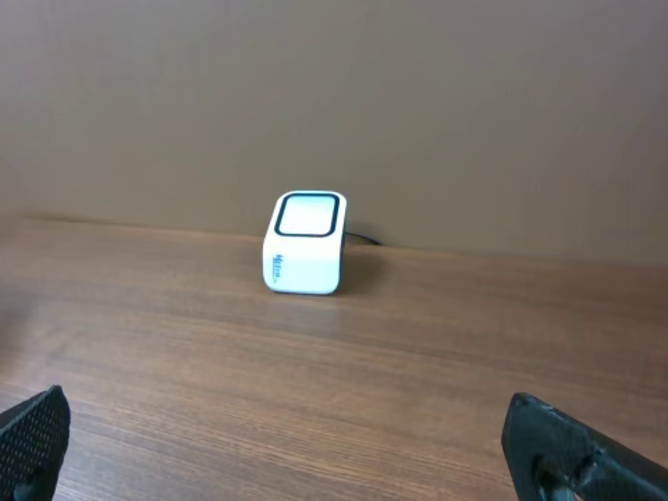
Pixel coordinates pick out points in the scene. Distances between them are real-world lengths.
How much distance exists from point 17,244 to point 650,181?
0.886 metres

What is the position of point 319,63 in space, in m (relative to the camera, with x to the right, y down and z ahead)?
(-0.020, -0.237, 0.570)

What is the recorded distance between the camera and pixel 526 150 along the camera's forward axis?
1.840 ft

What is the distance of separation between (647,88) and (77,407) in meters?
0.640

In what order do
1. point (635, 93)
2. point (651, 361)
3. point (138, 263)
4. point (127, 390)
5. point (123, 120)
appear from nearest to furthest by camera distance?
point (127, 390), point (651, 361), point (635, 93), point (138, 263), point (123, 120)

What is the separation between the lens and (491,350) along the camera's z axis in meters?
0.431

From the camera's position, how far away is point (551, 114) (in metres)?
0.538

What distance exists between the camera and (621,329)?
0.463 m

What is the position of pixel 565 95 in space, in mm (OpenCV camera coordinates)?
(255, -172, 527)

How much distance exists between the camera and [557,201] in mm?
577

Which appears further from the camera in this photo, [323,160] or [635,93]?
[323,160]

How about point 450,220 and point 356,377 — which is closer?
point 356,377

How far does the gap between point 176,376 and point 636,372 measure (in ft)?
1.296

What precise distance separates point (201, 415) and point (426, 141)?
417 millimetres

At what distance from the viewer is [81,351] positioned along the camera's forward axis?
0.426 metres

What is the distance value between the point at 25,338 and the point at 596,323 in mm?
585

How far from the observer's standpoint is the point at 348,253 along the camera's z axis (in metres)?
0.629

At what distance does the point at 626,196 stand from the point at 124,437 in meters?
0.585

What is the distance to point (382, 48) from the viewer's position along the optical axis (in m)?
0.546

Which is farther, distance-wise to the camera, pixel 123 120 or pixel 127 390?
pixel 123 120

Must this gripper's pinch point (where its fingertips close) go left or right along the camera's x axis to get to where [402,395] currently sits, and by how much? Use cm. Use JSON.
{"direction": "right", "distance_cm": 6.5}

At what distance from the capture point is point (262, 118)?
2.025 feet

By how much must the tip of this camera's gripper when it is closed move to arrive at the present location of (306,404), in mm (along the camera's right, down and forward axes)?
(-12, 90, 271)

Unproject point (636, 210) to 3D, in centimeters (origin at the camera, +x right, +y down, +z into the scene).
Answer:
(35.0, -4.6, 56.2)

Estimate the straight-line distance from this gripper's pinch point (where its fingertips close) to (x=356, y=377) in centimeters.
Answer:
31.1

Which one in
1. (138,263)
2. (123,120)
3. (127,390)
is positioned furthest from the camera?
(123,120)

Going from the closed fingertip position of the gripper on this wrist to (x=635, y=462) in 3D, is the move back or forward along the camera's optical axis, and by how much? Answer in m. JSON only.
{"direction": "back", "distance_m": 0.025}
